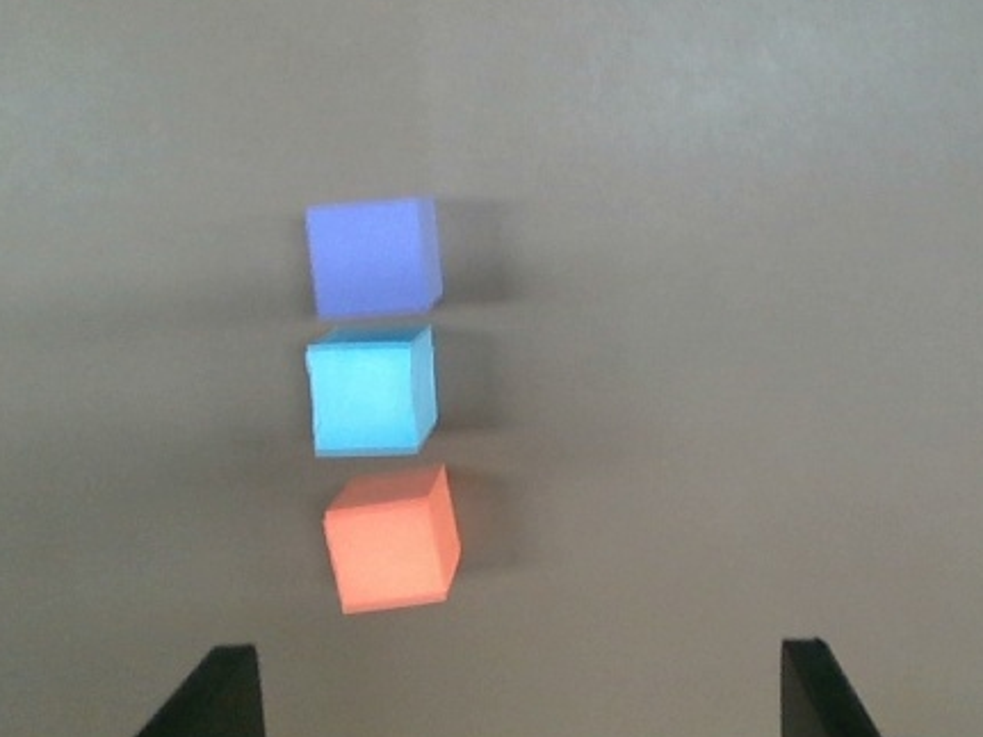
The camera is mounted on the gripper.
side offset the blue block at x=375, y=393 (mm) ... 101 left
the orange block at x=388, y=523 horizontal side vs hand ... left
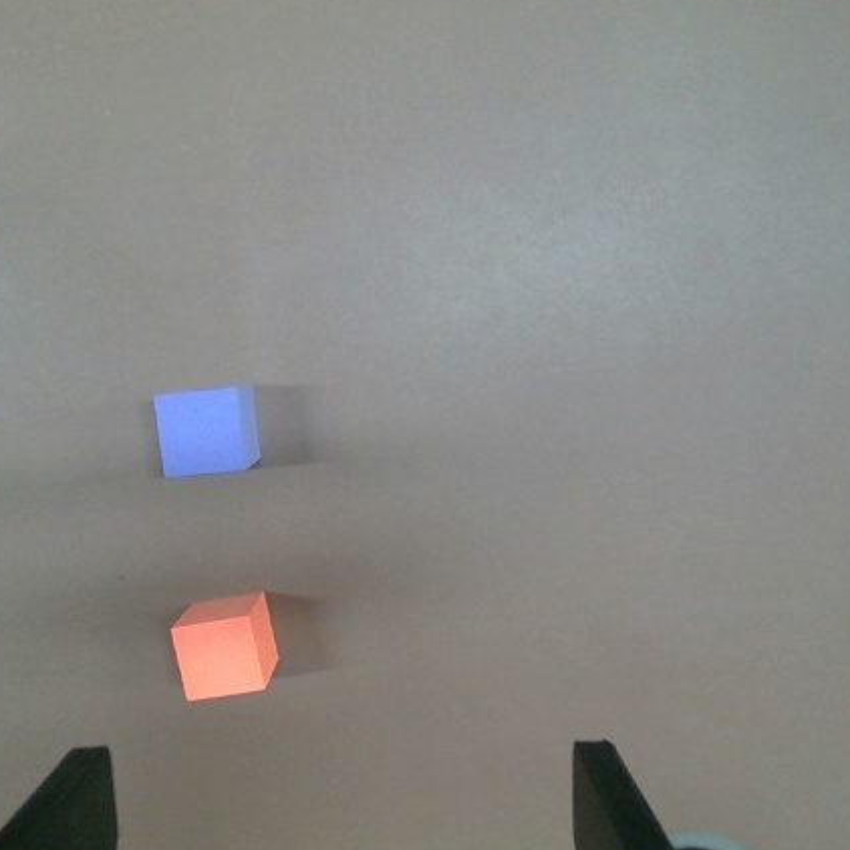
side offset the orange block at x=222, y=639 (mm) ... 117 left
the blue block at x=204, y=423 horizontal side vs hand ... left
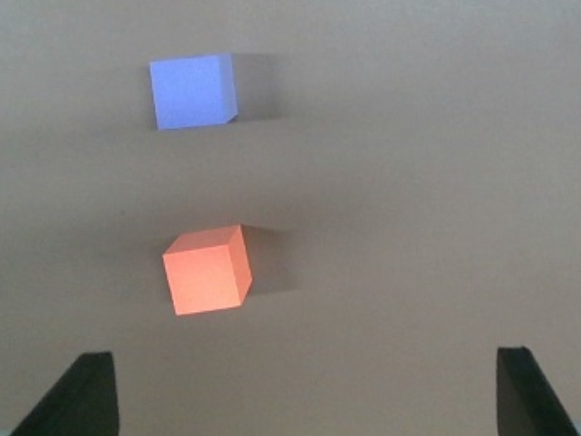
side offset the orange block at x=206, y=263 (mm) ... 117 left
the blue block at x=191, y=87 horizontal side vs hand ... left
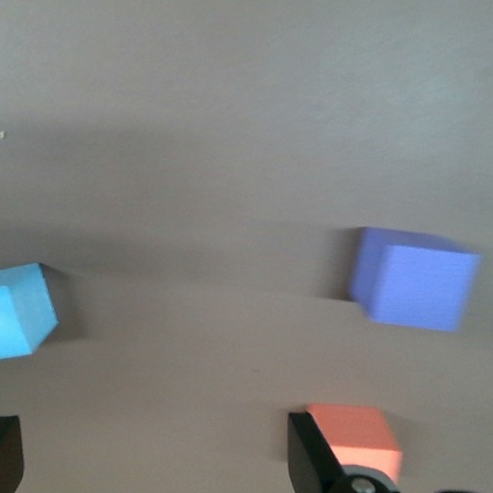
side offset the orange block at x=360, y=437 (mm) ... 164 right
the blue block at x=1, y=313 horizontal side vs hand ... left
